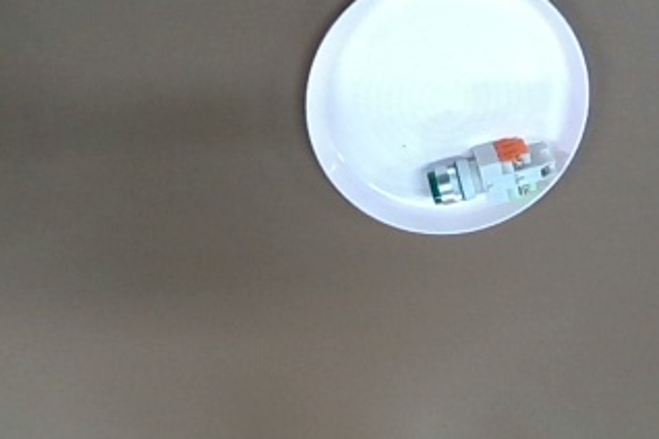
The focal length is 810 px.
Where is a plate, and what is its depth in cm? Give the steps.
Location: (448, 61)
Endpoints: (307, 99), (587, 99)
Apparent span = 587 − 307 = 280 px
Physical span ≈ 18.5 cm
Distance from the camera = focal length × physical span ÷ apparent span = 810 × 18.5 ÷ 280 = 53.5 cm
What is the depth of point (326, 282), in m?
0.605
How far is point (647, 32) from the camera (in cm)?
51.9
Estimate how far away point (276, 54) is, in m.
0.537
